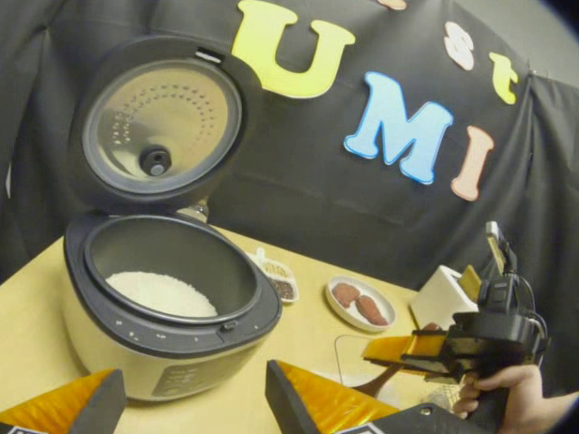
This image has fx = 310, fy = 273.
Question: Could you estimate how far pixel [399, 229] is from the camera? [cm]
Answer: 104.1 centimetres

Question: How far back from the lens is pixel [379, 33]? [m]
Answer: 0.767 metres

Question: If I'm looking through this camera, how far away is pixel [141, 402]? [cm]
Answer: 25.8 centimetres

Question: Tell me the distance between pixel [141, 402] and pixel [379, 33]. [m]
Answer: 1.155 metres

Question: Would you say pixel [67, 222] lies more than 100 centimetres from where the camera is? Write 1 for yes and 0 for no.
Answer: 0

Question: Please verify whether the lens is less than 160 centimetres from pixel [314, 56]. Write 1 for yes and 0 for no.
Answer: 1

